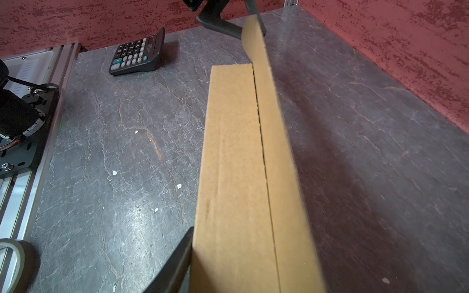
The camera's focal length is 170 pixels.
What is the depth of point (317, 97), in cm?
34.7
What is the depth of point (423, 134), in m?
0.291
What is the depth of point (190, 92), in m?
0.371
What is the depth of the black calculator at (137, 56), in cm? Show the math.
Real span ≈ 14.2 cm
Edges: (109, 68), (162, 47)
Apparent span = √((162 − 109)² + (68 − 47)²) = 57 px
Depth = focal length × real span ÷ apparent span = 170 × 14.2 ÷ 57 = 42.4 cm
